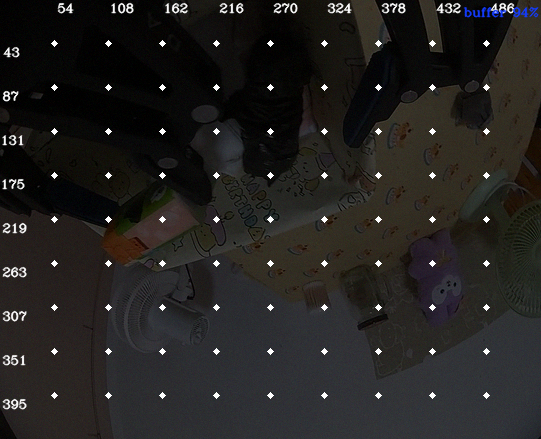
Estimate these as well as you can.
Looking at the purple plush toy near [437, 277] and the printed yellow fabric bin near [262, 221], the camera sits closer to the printed yellow fabric bin.
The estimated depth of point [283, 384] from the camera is 20.7 in.
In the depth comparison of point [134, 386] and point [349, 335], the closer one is point [349, 335].
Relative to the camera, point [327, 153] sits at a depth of 7.2 in.
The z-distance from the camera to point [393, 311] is 20.5 in.
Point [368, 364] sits 18.8 in from the camera.
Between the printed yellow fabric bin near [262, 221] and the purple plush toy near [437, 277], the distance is 18.7 in.
